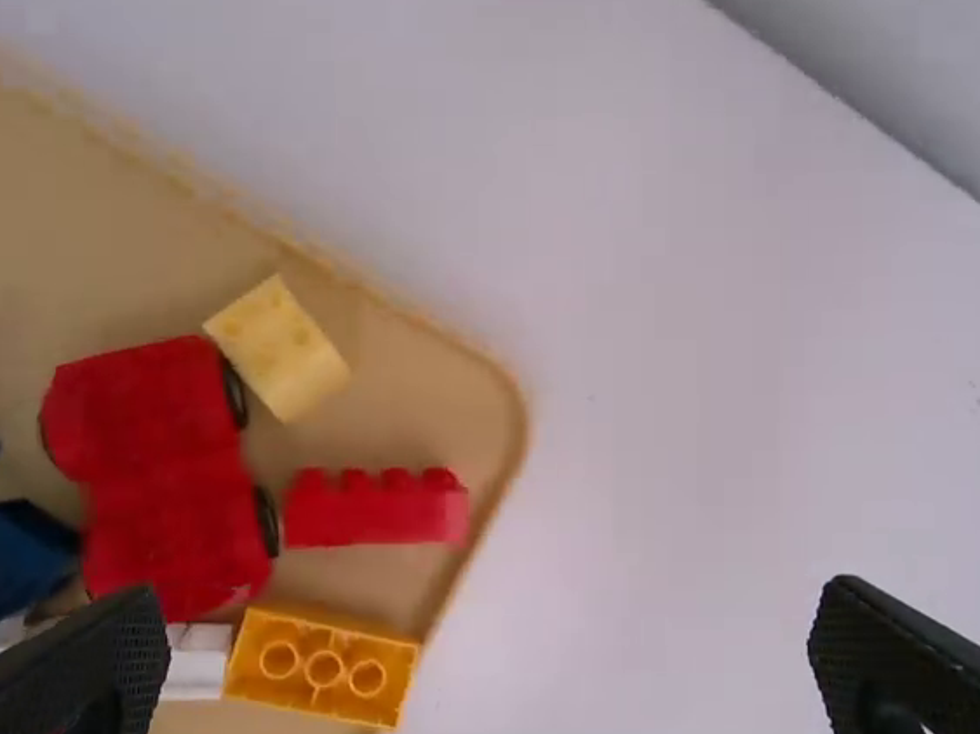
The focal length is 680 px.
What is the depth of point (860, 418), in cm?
32.3
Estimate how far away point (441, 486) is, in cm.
24.7
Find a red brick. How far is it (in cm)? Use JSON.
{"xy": [378, 510], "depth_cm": 24.0}
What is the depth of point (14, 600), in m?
0.21
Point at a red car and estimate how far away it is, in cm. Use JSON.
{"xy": [161, 473], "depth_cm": 22.6}
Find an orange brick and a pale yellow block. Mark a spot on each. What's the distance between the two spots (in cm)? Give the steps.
Orange brick: pixel (322, 667), depth ≈ 24.4 cm
Pale yellow block: pixel (277, 346), depth ≈ 24.7 cm
Gap across the image ≈ 11.7 cm
Depth gap = 24.7 - 24.4 = 0.3 cm
Total distance = √(gap across the image² + depth gap²) = √(11.7² + 0.3²) = 11.7 cm
